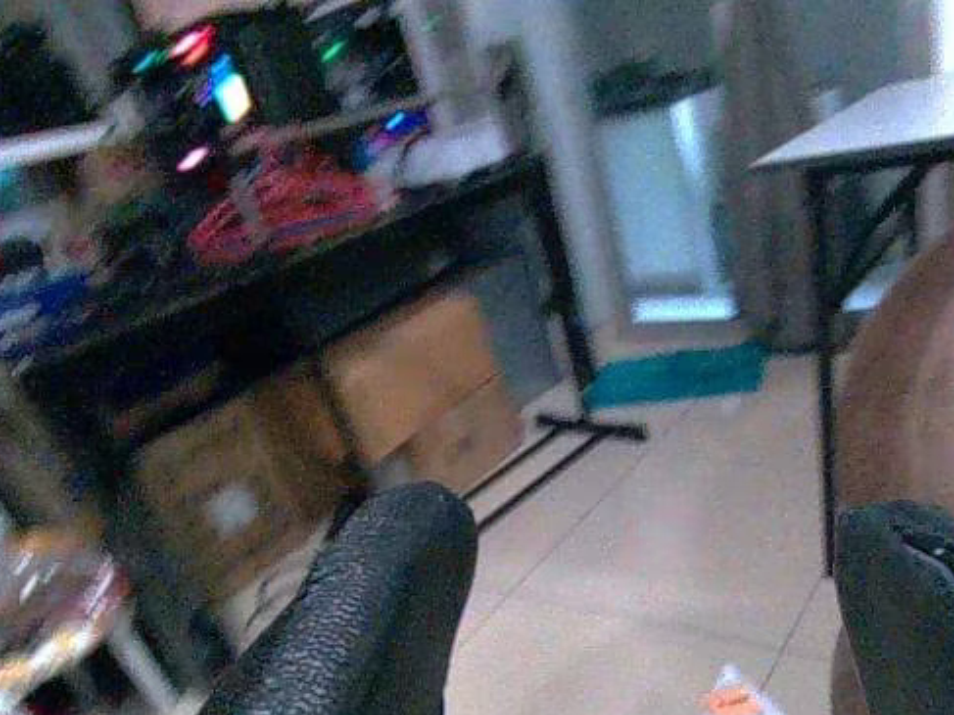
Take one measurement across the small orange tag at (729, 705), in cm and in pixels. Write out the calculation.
Physical span ~ 4.5 cm
Edges: (706, 712), (755, 699)
Apparent span = sqrt((755 - 706)**2 + (712 - 699)**2) = 51 px
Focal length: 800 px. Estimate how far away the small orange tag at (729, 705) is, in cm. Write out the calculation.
Distance from the camera = focal length * physical span / apparent span = 800 * 4.5 / 51 = 70.6 cm
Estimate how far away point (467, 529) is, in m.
0.10
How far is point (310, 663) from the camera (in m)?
0.06
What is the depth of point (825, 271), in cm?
109.8
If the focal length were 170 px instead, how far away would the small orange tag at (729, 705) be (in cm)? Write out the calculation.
Distance from the camera = focal length * physical span / apparent span = 170 * 4.5 / 51 = 15.0 cm
